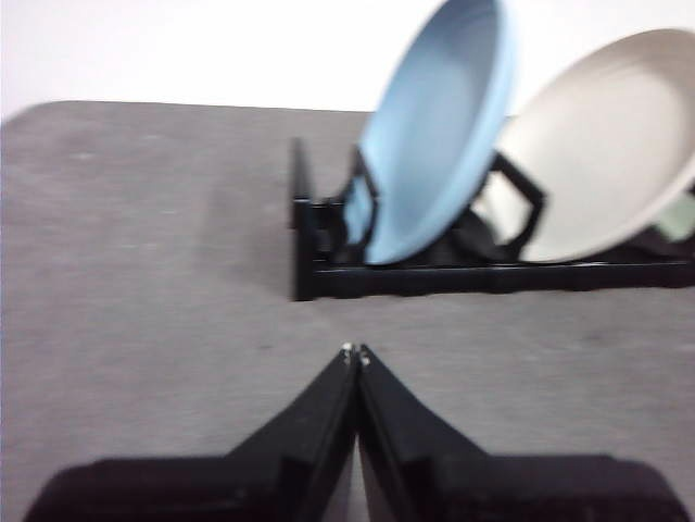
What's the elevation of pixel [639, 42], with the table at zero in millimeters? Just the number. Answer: 161
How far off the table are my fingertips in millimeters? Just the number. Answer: 117
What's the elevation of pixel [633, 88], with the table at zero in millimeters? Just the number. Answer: 130
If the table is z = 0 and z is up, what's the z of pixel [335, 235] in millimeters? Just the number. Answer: 16
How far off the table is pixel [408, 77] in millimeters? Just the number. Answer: 119
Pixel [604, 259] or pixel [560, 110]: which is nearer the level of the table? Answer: pixel [604, 259]
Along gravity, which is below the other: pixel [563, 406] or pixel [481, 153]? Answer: pixel [563, 406]
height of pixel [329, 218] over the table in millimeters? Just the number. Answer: 18
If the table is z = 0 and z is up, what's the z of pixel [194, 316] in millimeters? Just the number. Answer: 0
